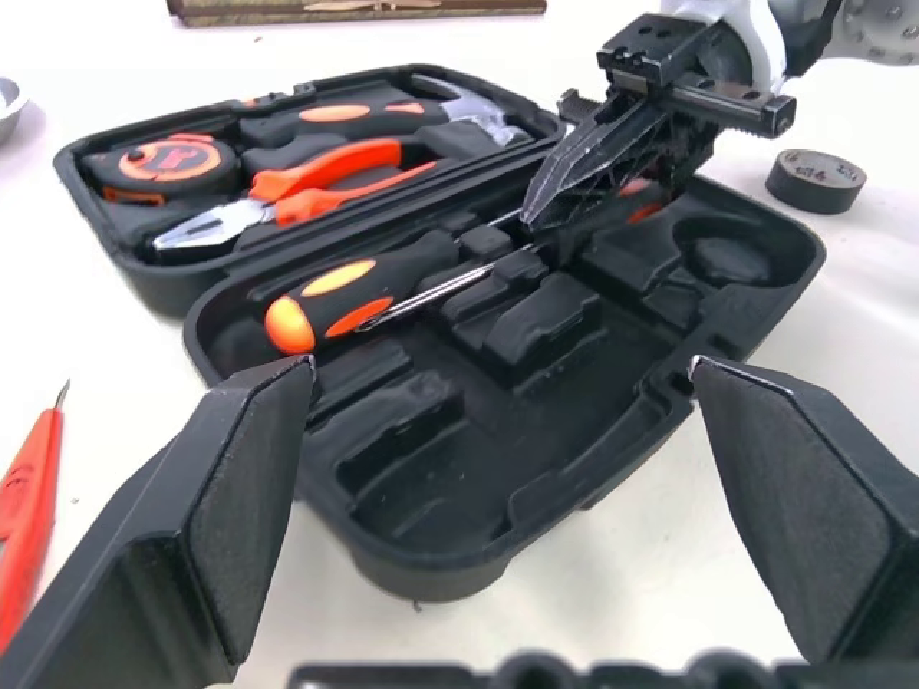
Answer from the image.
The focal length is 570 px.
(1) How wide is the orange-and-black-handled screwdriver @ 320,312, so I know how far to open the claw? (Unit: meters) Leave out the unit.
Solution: 0.022
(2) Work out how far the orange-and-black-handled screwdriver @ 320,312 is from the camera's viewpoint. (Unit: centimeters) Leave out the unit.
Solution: 20.2
